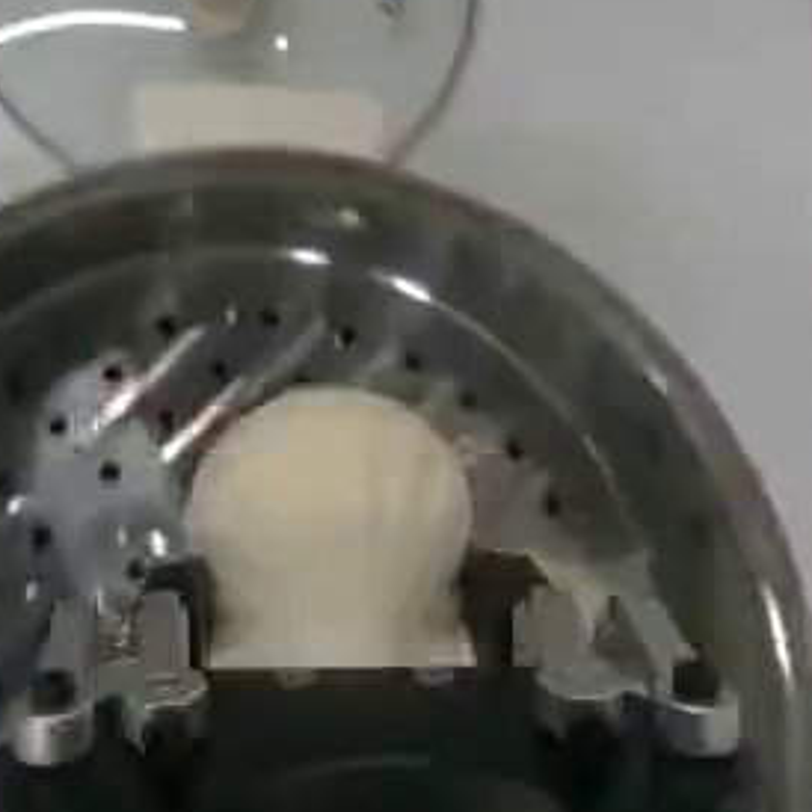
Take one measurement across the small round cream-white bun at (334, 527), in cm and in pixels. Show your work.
Actual span ≈ 6.1 cm
Opposite edges: (185, 527), (472, 527)
Apparent span = 472 − 185 = 287 px
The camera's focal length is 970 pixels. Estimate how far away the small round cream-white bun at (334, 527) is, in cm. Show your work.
Depth = focal length × actual span / apparent span = 970 × 6.1 / 287 = 20.6 cm
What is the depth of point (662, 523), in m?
0.283
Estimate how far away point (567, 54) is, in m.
0.536
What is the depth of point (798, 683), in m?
0.250
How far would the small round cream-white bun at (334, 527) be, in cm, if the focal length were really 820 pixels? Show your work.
Depth = focal length × actual span / apparent span = 820 × 6.1 / 287 = 17.4 cm
